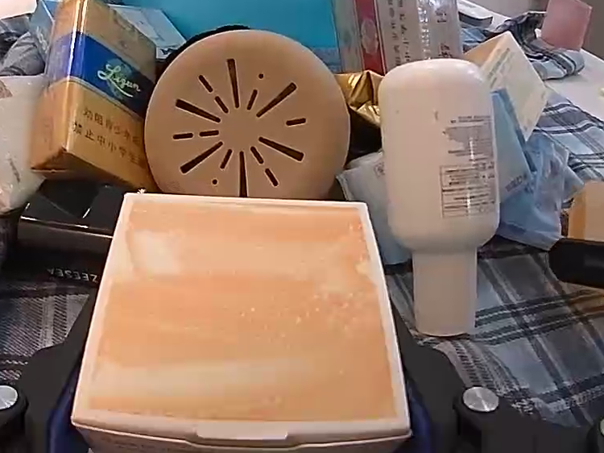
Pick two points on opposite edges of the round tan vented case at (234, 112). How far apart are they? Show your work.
True size ≈ 7.8 cm
Endpoints: (148, 108), (349, 119)
Size in pixels = √((349 − 148)² + (119 − 108)²) = 201 px
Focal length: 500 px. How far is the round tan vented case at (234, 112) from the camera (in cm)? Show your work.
Distance from the camera = focal length × true size / size in pixels = 500 × 7.8 / 201 = 19.4 cm
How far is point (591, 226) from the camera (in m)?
0.177
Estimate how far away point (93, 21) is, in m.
0.199
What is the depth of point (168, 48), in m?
0.274
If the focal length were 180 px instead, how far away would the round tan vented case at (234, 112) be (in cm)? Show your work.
Distance from the camera = focal length × true size / size in pixels = 180 × 7.8 / 201 = 7.0 cm
